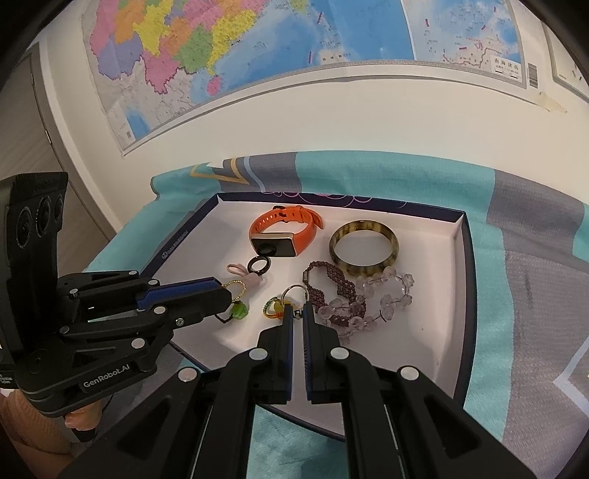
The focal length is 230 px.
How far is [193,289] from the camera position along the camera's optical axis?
0.13 meters

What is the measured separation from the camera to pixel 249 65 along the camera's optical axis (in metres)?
0.22

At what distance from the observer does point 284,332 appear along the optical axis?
9.4 centimetres

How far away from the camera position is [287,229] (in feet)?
0.80

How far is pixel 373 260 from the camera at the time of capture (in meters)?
0.18

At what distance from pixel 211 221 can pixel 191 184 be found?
7.81 inches

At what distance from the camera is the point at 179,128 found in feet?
1.15

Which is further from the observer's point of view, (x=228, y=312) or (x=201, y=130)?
(x=201, y=130)

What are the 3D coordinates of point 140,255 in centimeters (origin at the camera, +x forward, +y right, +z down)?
(30.0, -25.0, 0.1)

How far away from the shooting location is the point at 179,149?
0.40 m

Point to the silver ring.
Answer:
(295,293)

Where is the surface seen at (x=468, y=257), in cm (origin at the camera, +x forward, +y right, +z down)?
(13.5, 13.1, 0.2)

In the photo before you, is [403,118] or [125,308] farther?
[403,118]

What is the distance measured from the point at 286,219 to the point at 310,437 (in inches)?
8.24

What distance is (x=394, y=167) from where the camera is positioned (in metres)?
0.23

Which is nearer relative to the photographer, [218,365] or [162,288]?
[162,288]

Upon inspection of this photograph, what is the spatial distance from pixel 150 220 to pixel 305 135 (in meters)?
0.34

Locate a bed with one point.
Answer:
[534,280]

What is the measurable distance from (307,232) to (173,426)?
0.603 ft
